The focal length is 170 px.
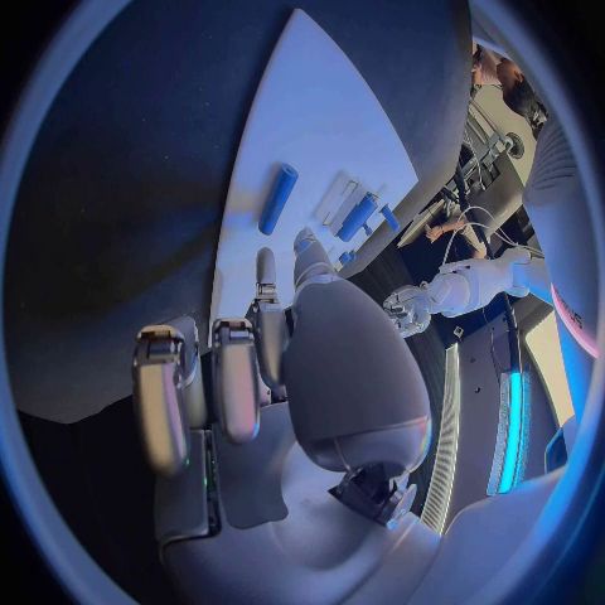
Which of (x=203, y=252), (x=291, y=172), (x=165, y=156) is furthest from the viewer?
(x=203, y=252)

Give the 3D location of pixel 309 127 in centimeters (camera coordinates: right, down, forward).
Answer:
(0.8, -9.8, 9.5)

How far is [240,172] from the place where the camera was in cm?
9.5

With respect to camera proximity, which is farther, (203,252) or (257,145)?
(203,252)

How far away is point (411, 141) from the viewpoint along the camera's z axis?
0.540ft

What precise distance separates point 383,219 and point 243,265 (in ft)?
1.124

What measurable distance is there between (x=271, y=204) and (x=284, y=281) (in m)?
0.175

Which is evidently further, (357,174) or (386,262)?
(386,262)

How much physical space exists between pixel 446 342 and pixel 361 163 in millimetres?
3559

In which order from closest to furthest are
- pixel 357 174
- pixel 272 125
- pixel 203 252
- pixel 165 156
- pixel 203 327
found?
pixel 165 156
pixel 272 125
pixel 203 252
pixel 357 174
pixel 203 327

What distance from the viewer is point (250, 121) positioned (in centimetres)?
7.2

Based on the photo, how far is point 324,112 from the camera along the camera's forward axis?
0.090 meters

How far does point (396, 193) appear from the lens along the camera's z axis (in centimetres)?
27.2

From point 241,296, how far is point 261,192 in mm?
140

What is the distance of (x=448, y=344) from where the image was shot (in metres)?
2.379

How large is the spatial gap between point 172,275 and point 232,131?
0.352ft

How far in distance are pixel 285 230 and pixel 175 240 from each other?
11.1 centimetres

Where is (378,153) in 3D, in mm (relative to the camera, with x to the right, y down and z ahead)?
(92, -137, 153)

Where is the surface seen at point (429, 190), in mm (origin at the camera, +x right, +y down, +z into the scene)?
(442, -301, 423)

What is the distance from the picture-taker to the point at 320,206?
0.181 metres

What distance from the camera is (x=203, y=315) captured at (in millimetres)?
207

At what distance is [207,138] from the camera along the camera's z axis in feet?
0.226

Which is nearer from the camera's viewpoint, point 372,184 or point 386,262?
point 372,184
